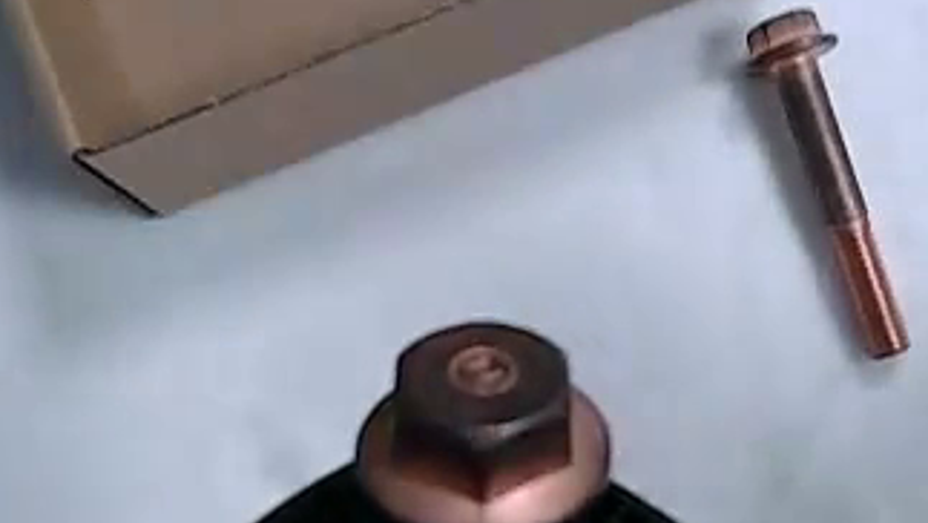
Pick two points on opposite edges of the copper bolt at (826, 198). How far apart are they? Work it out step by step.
True size ≈ 7.6 cm
Opposite edges: (781, 15), (865, 355)
Apparent size = √((865 - 781)² + (355 - 15)²) = 350 px
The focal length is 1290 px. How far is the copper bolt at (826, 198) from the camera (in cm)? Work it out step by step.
Distance = focal length · true size / apparent size = 1290 · 7.6 / 350 = 28.0 cm
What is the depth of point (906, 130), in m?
0.29
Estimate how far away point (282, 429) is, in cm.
28.3
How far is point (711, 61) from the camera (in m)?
0.29
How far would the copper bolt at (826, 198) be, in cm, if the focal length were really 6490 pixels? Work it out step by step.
Distance = focal length · true size / apparent size = 6490 · 7.6 / 350 = 140.9 cm
